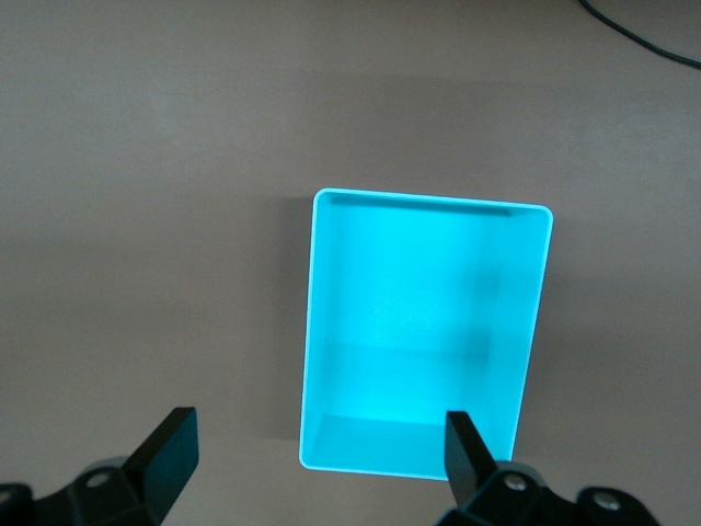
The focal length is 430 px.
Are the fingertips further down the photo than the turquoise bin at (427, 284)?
yes
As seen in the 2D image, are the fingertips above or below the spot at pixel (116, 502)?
above
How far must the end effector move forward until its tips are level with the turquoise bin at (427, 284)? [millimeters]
373mm
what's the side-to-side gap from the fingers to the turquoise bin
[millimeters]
108mm right
